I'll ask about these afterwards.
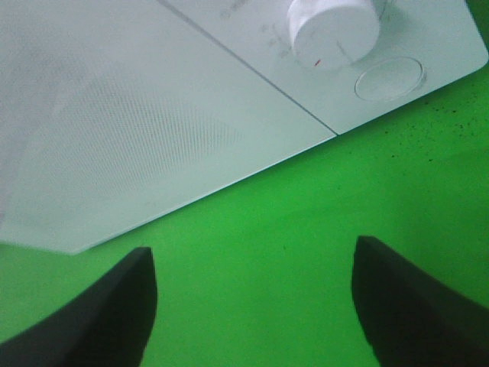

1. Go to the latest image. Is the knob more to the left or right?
right
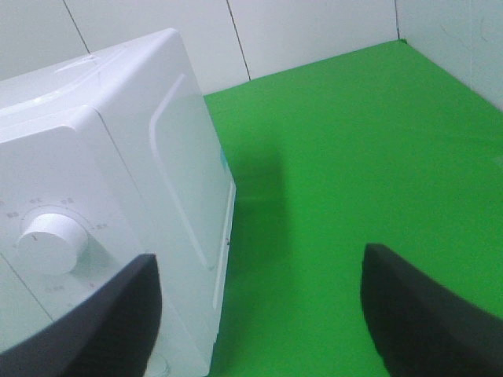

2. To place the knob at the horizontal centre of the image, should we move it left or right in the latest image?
right
